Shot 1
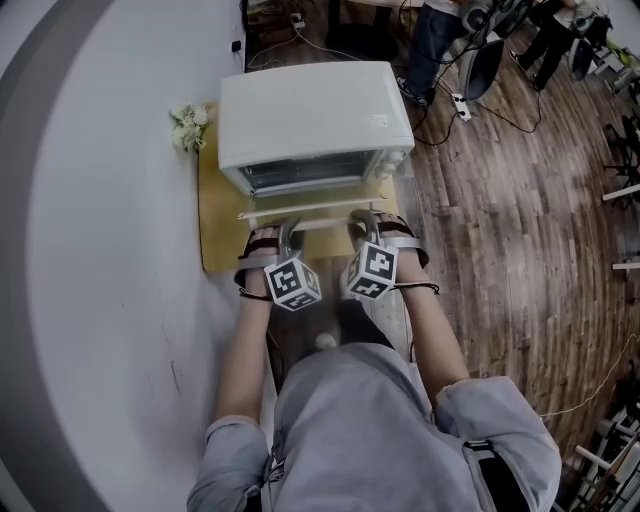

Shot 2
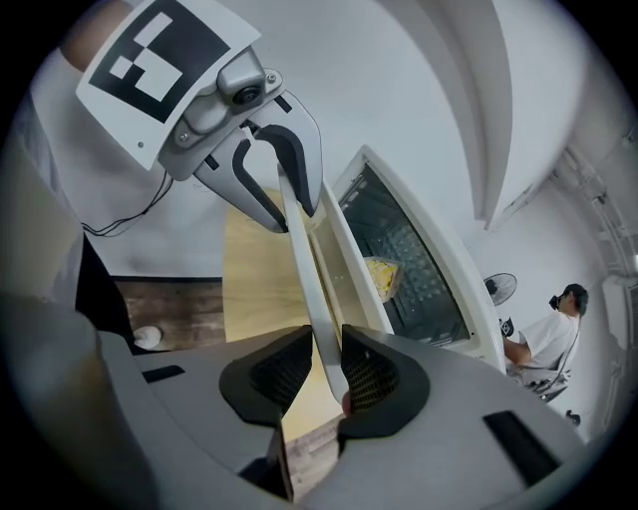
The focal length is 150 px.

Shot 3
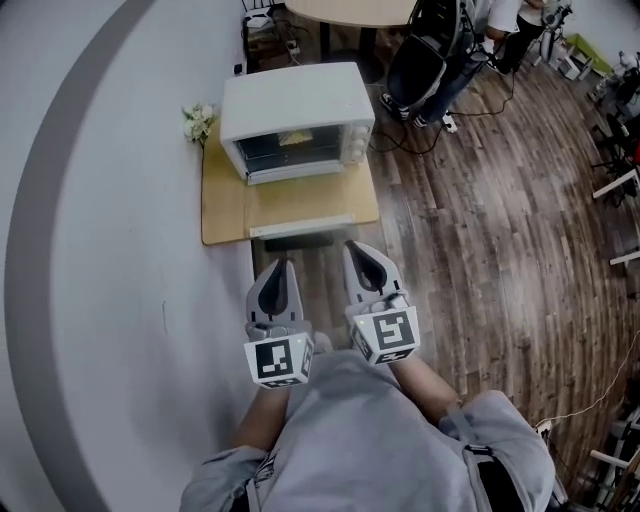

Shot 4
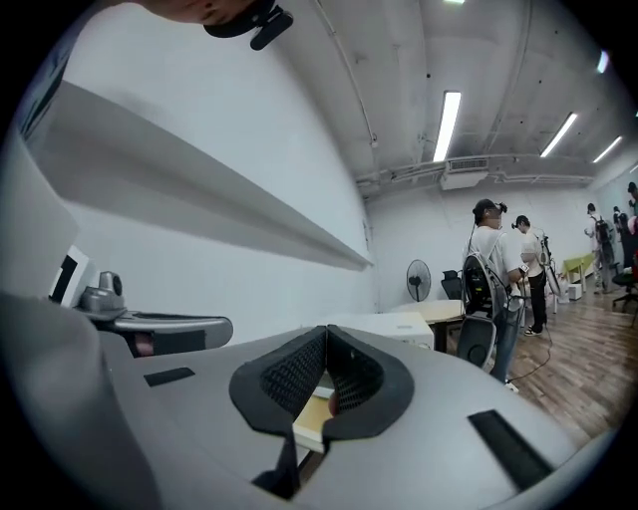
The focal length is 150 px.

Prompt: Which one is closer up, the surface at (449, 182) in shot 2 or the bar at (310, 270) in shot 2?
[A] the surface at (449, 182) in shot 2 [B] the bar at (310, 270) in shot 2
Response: [B] the bar at (310, 270) in shot 2

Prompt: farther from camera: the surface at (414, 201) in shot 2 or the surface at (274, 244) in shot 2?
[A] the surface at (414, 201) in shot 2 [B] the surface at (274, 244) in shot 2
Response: [B] the surface at (274, 244) in shot 2

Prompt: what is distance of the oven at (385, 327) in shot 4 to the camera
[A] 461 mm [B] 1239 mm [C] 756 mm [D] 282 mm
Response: [A] 461 mm

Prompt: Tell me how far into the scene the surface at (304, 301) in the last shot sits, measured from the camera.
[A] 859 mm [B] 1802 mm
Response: [A] 859 mm

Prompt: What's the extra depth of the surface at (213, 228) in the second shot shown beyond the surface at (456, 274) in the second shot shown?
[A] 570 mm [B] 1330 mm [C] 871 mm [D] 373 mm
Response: [D] 373 mm

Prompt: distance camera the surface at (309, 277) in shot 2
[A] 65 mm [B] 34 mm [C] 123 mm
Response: [C] 123 mm

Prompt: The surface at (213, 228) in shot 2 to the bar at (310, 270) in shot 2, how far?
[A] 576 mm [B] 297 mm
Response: [A] 576 mm

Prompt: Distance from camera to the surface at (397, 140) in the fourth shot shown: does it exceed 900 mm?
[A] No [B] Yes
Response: [B] Yes

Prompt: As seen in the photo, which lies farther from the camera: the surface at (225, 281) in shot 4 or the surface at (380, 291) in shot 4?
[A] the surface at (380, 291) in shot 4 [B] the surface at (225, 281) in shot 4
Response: [A] the surface at (380, 291) in shot 4

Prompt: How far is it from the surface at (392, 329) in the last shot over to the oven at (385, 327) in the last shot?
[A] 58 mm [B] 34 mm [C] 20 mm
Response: [B] 34 mm

